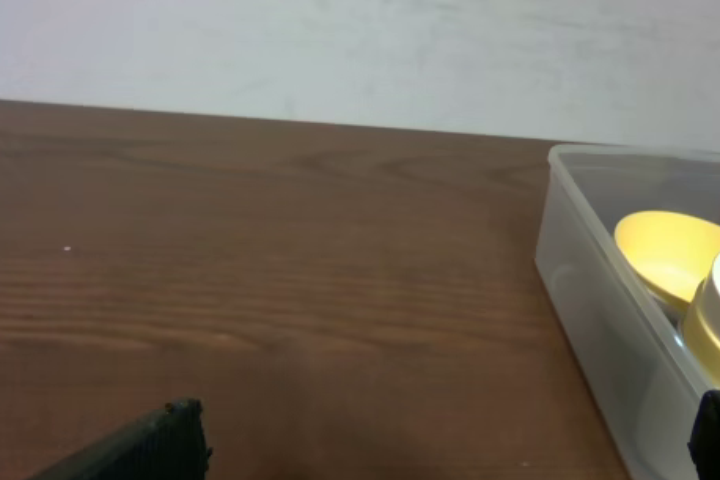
**Question:** Estimate how far the yellow bowl at [672, 244] sits to the left or right of the gripper tips. Use a full sentence.
**Answer:** The arm's lateral step to align the jaws with the yellow bowl at [672, 244] is 17.5 centimeters right.

**Question:** Estimate how far the container at [612, 181] sits to the left or right of the gripper tips. Use a full sentence.
**Answer:** The arm's lateral step to align the jaws with the container at [612, 181] is 13.3 centimeters right.

**Question:** Would the hand remain short of the container at [612, 181] following a 10 centimeters forward move along its axis? Answer yes or no.
**Answer:** Yes

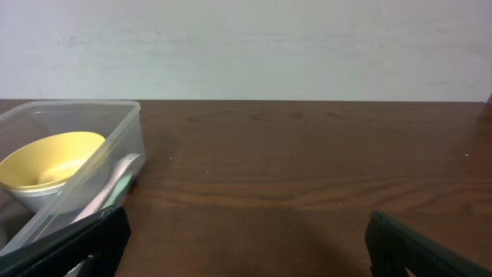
**Question:** Estimate how far the yellow bowl at [38, 168] sits to the left or right of the gripper tips. Use a full sentence.
**Answer:** The arm's lateral step to align the jaws with the yellow bowl at [38, 168] is 27.6 centimeters left.

**Question:** Estimate how far the container at [40, 119] sits to the left or right of the gripper tips. Use a full sentence.
**Answer:** The arm's lateral step to align the jaws with the container at [40, 119] is 30.8 centimeters left.

**Question:** Would the hand remain short of the yellow bowl at [38, 168] following a 10 centimeters forward move along its axis? Answer yes or no.
**Answer:** Yes

